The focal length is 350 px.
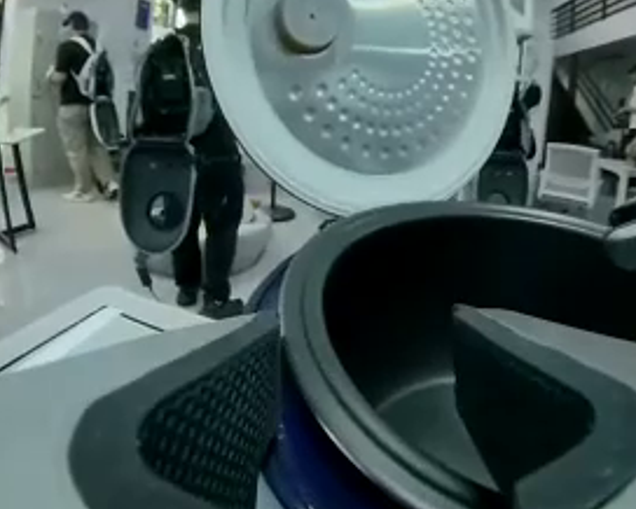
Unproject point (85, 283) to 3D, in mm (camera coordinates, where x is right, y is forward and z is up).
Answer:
(-1299, 1915, -228)

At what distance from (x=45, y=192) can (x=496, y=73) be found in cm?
397.1

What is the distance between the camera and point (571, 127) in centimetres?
457.0

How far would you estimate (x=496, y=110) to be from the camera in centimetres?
26.4

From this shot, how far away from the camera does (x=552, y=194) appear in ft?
8.540

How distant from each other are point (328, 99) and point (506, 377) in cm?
19.3

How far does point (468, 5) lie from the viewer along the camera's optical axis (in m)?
0.226

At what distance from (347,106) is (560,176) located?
121.42 inches

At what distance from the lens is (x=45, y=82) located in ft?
9.321

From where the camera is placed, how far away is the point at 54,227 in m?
2.448

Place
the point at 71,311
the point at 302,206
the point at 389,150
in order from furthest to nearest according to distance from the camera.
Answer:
the point at 302,206, the point at 71,311, the point at 389,150

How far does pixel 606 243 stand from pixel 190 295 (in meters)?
1.841

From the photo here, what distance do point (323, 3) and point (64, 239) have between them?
2783 millimetres

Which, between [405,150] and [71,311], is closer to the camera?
[405,150]

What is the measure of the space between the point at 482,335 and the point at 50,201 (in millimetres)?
3747

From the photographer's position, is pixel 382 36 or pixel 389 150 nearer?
pixel 382 36

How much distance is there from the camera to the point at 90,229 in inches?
98.96

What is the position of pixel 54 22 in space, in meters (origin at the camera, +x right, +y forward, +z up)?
(-2.764, 2.651, 2.073)

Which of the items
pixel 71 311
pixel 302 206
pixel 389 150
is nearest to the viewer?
pixel 389 150

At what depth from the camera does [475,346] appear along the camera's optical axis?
0.295ft

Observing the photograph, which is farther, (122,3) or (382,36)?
(122,3)

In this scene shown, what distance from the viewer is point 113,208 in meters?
2.946

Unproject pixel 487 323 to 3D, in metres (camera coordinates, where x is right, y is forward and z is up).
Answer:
(0.043, 0.089, -0.020)
